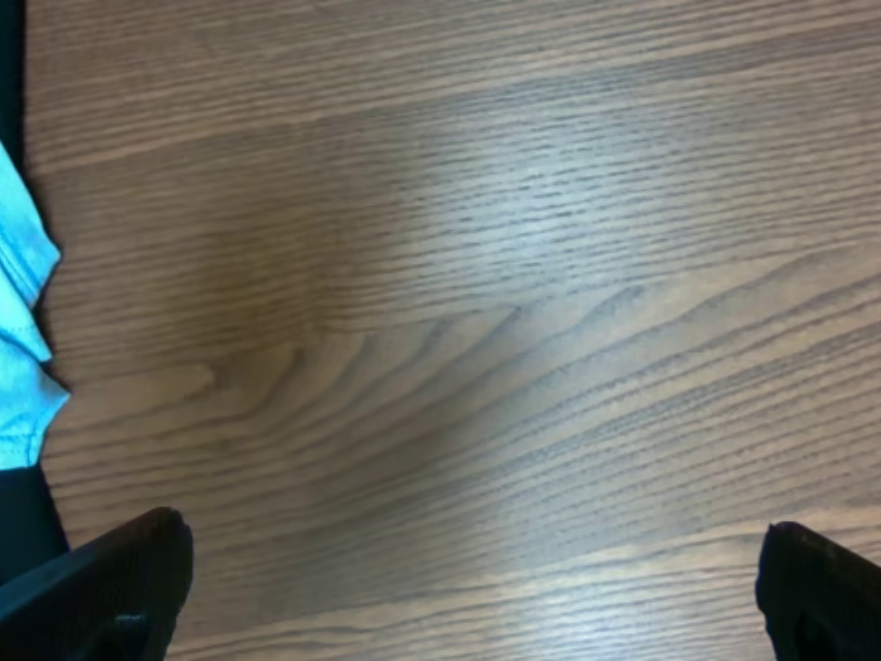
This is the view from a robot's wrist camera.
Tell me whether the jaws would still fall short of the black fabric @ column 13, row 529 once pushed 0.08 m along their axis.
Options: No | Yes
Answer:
Yes
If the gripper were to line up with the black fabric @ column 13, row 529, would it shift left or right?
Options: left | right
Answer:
left
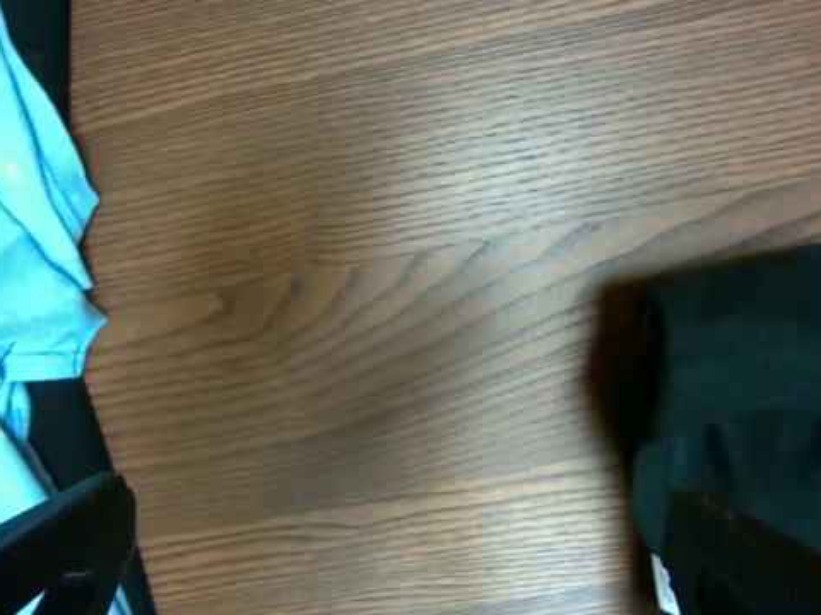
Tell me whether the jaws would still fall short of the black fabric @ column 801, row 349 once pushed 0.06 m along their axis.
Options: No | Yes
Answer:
Yes
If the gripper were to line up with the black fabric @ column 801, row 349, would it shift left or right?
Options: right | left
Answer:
right
